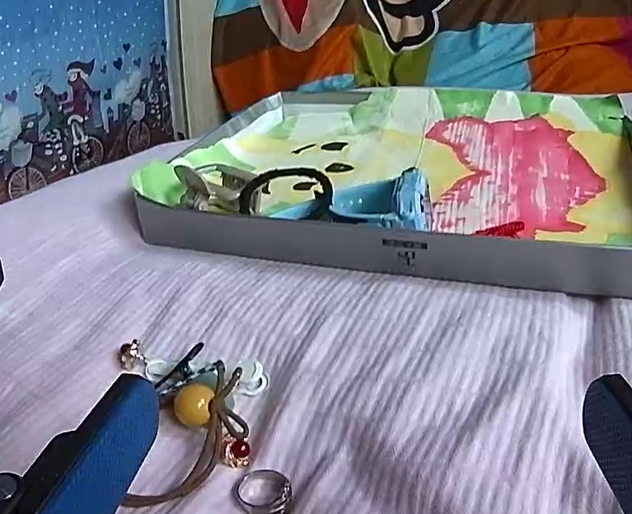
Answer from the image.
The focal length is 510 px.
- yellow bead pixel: (191, 405)
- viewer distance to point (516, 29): 1.196 m
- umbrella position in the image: not in view
